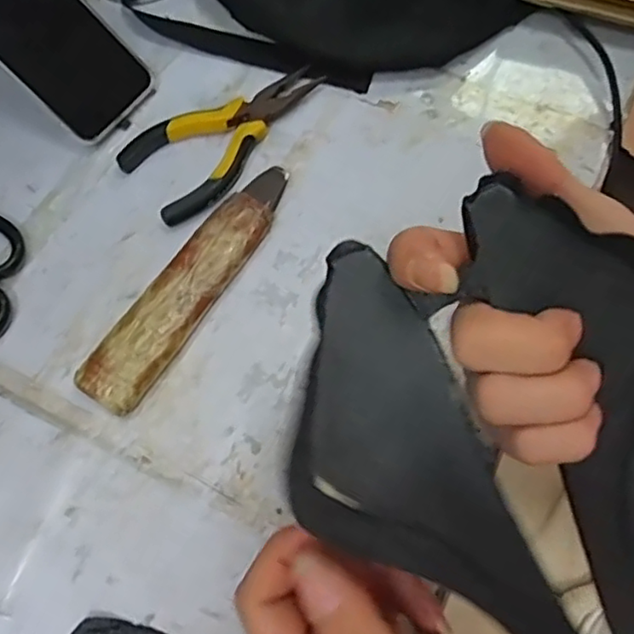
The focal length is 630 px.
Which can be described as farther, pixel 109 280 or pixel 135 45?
pixel 135 45

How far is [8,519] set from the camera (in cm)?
35.7

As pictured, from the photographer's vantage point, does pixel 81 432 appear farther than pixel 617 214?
Yes

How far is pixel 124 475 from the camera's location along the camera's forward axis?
369mm

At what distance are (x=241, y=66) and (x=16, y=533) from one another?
1.133ft

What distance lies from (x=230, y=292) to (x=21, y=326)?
0.431ft

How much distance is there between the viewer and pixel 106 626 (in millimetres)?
341

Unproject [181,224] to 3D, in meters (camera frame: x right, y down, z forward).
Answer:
(-0.090, -0.062, 0.414)

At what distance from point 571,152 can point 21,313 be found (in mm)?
397

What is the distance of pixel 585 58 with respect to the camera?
0.49 metres

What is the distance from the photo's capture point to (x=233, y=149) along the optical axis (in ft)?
1.40

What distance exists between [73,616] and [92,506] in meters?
0.06

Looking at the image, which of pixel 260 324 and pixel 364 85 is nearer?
pixel 260 324

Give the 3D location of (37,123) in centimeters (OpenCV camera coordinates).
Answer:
(-19.9, -13.8, 43.9)

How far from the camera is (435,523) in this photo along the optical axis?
25.0 cm

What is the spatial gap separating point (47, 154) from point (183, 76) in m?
0.12

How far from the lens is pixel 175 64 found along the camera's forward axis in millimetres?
465

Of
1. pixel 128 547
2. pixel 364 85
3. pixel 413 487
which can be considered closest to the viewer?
pixel 413 487

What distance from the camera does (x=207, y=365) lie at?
0.39m

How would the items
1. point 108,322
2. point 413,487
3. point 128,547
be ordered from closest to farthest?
point 413,487, point 128,547, point 108,322

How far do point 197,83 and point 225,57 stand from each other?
1.21 inches

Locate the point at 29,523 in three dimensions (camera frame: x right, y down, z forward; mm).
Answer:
(-160, 114, 357)

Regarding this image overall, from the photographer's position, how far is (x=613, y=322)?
0.25 metres
